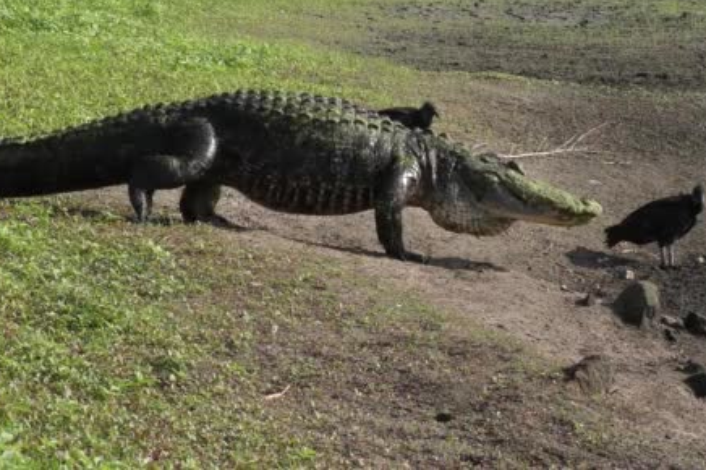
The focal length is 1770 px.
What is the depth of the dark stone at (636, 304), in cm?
924.2
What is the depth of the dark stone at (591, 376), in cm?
756.2
